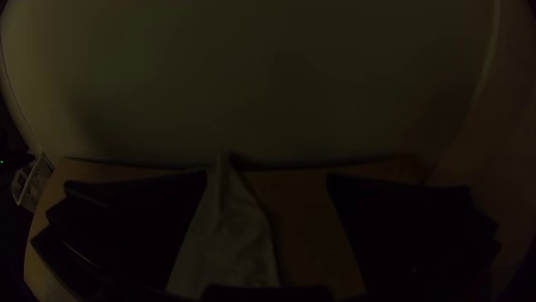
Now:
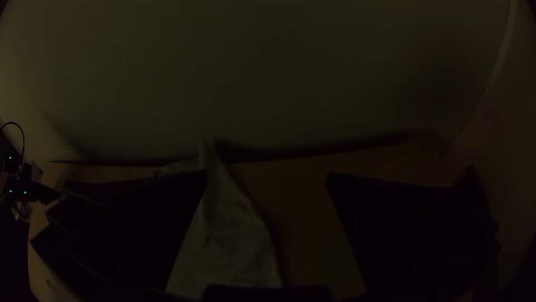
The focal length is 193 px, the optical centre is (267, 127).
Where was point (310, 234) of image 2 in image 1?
[299, 225]
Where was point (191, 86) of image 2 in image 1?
[217, 110]
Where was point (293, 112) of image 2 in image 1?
[292, 135]
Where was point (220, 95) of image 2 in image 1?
[238, 119]
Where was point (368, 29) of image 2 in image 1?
[349, 76]
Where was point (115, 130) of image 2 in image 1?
[145, 136]
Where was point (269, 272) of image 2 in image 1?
[266, 252]
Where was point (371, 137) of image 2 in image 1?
[354, 158]
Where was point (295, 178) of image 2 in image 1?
[290, 184]
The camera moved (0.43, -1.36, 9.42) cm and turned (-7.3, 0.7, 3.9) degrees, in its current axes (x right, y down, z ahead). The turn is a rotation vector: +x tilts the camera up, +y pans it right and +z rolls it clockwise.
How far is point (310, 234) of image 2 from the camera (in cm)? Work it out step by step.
In image 1: (299, 225)
Lens distortion: too large to triangulate
Depth ≈ 21.1 cm
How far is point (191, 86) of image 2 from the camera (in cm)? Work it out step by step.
In image 1: (217, 110)
Lens distortion: too large to triangulate
Depth ≈ 23.9 cm
